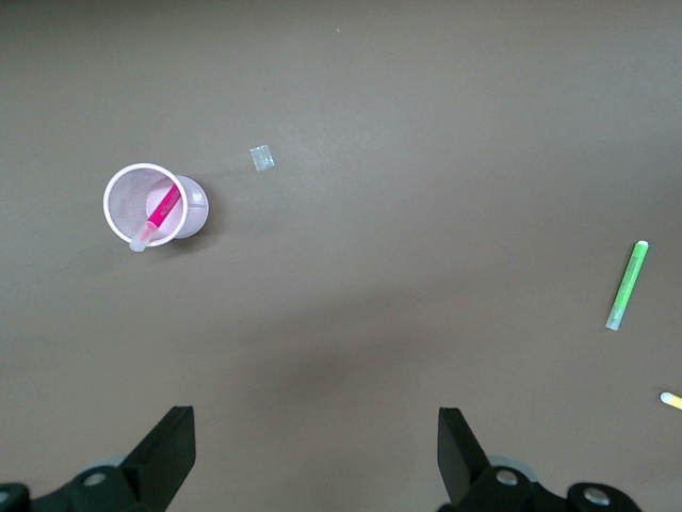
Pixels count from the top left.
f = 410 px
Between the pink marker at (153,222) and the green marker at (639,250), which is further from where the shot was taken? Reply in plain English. That would be the green marker.
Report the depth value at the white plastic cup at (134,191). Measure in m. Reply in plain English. I'd say 0.49 meters.
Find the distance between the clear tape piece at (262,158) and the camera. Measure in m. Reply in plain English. It's 0.54 meters away.
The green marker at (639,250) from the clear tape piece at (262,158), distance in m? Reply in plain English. That's roughly 0.53 meters.
